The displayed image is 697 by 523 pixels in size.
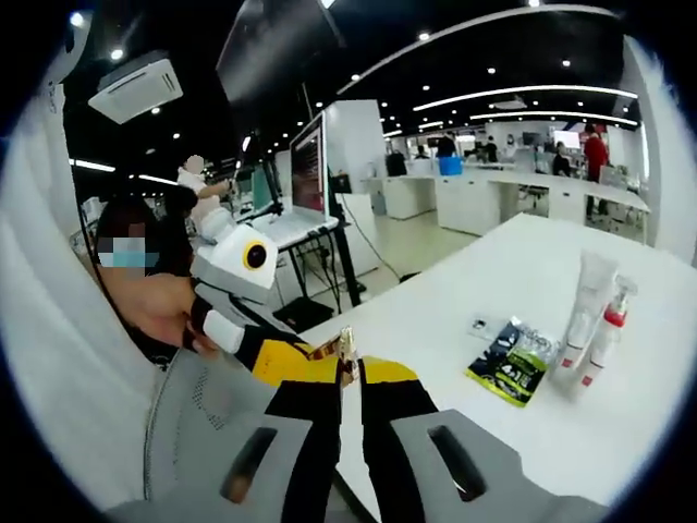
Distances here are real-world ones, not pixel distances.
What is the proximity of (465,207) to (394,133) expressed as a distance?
3669 millimetres

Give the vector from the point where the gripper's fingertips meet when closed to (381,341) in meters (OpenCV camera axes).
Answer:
(0.045, 0.096, 0.262)

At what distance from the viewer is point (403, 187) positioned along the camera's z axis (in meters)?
3.53

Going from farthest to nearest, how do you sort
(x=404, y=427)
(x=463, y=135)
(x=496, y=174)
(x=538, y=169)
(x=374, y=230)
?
1. (x=463, y=135)
2. (x=538, y=169)
3. (x=496, y=174)
4. (x=374, y=230)
5. (x=404, y=427)

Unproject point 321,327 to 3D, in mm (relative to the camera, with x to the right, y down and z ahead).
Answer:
(-59, 147, 462)

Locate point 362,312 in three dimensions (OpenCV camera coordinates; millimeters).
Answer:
(25, 119, 486)

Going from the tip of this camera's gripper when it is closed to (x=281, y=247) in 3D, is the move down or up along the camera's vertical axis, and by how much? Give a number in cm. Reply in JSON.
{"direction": "up", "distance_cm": 7.4}

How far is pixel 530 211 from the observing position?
2.62 m

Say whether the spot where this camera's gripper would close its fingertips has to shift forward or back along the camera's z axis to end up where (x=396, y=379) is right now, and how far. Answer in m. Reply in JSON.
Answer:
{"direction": "back", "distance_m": 0.046}

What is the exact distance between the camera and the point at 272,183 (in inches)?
54.22

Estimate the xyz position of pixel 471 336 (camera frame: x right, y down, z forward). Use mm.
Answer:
(210, 138, 345)

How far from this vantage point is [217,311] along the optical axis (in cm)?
13.8

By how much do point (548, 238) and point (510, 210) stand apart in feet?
8.39

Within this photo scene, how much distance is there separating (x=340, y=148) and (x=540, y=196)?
3763 mm

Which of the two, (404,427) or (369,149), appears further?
(369,149)

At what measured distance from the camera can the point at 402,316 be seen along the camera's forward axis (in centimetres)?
44.4

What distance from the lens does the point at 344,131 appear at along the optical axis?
4.07 metres

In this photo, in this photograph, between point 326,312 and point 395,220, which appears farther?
point 395,220

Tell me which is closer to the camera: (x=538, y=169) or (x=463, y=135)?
(x=538, y=169)

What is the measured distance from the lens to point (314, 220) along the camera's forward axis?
0.53 metres

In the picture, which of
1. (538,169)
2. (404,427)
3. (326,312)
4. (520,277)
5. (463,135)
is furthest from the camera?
(463,135)

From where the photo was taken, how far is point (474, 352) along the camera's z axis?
0.31 m

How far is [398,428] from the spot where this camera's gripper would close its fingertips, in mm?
75

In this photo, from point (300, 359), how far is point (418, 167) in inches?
140.26

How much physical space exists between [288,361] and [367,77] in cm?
465.6

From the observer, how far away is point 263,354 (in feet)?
0.41

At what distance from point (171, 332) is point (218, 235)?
118 millimetres
